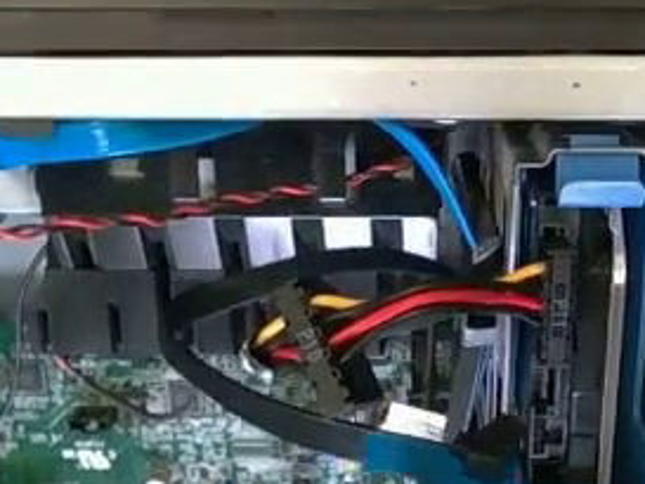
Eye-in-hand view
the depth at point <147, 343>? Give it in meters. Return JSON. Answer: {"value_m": 0.266}
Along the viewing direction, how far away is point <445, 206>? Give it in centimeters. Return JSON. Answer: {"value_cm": 24.1}
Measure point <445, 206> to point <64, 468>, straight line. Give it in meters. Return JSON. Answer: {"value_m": 0.206}
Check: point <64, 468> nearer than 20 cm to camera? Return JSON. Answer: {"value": false}
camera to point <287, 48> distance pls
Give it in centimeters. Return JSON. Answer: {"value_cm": 16.4}
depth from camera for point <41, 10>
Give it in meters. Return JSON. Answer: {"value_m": 0.166}
